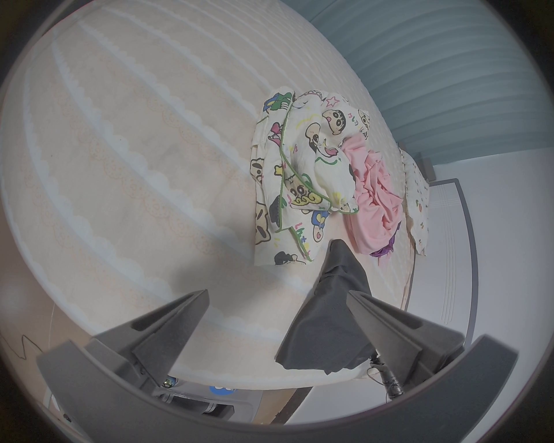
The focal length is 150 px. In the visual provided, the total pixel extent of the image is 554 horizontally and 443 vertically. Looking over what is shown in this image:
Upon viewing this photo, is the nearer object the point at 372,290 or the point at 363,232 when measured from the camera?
the point at 363,232

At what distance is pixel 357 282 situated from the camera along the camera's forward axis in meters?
0.239

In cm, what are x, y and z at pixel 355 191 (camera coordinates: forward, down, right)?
(23.6, -5.1, 13.7)

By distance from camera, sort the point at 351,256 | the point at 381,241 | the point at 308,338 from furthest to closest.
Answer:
the point at 381,241, the point at 351,256, the point at 308,338

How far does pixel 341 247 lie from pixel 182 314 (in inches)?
8.87

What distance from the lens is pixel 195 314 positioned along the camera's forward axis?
73 millimetres

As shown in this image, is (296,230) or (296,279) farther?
(296,279)

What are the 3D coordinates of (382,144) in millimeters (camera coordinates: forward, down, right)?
(553, -358, 490)

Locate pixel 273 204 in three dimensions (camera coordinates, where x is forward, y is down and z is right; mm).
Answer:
(150, -17, -2)

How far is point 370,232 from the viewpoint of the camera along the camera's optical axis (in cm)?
25.9

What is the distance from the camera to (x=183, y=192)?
0.128 meters

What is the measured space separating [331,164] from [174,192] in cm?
16.0

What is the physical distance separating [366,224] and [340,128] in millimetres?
176

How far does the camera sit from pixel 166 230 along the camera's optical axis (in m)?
0.116

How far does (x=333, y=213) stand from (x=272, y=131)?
17.4 centimetres

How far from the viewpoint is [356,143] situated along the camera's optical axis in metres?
0.224

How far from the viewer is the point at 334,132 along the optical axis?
21.0 cm

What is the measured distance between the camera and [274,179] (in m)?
0.153

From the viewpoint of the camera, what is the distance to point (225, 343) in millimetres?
131

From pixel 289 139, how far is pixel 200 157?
10.2 centimetres

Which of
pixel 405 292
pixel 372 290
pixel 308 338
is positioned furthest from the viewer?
pixel 405 292

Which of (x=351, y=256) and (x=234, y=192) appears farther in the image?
(x=351, y=256)

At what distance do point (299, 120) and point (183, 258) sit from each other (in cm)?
19.9
